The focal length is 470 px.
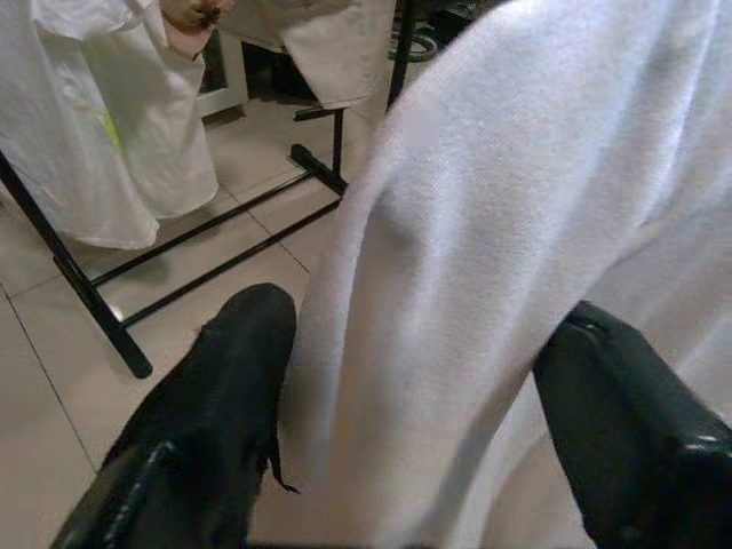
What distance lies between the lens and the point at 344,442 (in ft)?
0.31

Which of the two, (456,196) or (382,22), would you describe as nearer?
(456,196)

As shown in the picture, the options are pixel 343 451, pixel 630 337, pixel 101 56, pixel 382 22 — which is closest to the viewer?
pixel 630 337

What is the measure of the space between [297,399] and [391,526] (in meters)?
0.04

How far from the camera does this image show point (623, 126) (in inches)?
3.05

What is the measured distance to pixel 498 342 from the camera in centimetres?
8.4

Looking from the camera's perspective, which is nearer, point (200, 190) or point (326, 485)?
point (326, 485)

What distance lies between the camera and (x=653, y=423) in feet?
0.20

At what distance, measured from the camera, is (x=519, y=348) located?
87 millimetres

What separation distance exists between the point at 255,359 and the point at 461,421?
0.04 metres

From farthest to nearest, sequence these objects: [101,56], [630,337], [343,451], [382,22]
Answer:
1. [382,22]
2. [101,56]
3. [343,451]
4. [630,337]

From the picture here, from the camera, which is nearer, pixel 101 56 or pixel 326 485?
pixel 326 485

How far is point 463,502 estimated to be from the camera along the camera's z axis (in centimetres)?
11.2

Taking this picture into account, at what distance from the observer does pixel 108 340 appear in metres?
0.91

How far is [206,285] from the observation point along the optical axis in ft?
3.32

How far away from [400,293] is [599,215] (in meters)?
0.04

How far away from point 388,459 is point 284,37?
94.4 centimetres

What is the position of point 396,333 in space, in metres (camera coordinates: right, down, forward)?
(0.004, 0.011, 0.083)

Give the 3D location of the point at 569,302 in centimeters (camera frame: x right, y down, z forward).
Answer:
(3.5, 0.6, 8.3)

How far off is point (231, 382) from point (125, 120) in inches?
30.30

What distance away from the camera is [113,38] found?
0.61m

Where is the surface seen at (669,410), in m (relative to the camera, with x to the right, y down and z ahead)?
(0.040, 0.019, 0.062)

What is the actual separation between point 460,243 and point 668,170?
0.04 meters
